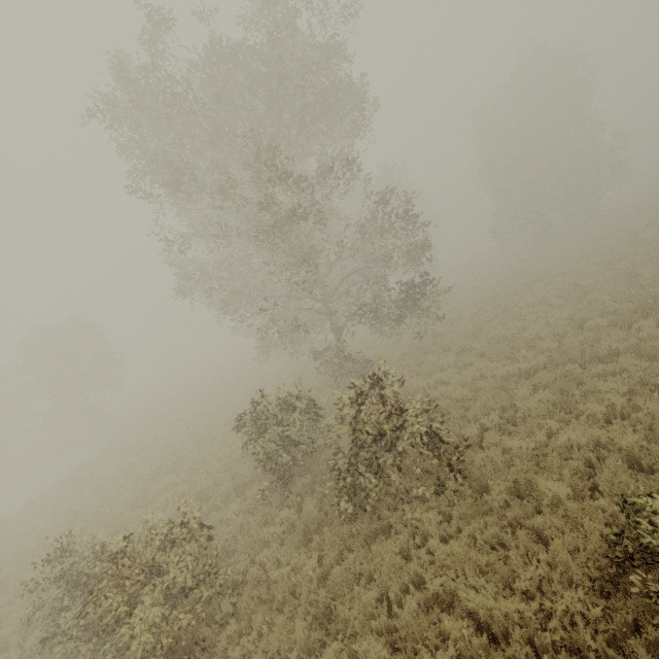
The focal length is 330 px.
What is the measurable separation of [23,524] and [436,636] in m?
19.9

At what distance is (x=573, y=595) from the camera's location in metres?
4.17

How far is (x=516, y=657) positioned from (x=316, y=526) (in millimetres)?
4627

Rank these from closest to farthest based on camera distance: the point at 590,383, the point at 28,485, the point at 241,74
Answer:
the point at 590,383 < the point at 241,74 < the point at 28,485

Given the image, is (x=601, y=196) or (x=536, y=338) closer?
(x=536, y=338)

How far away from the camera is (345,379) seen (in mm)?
16156

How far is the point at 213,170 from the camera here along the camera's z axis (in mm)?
12742

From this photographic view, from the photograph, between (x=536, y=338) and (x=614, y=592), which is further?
(x=536, y=338)

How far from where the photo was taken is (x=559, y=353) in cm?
1108

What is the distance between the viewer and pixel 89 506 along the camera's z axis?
1410cm

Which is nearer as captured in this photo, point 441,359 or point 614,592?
point 614,592

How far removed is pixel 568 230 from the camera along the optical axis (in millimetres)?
34125

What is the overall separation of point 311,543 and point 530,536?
4.63m

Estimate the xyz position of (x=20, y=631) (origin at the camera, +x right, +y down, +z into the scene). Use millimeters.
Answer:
(-7975, 7789, 8492)

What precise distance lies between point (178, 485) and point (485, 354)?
13153 mm

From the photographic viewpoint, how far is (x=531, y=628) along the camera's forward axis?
14.3 feet

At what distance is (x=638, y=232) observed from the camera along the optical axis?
72.2ft

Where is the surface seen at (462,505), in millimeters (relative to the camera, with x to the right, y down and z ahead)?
(2626, 3457, 6488)

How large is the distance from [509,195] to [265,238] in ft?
106

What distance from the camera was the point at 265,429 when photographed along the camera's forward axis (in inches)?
381

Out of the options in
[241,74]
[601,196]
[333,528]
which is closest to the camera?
[333,528]
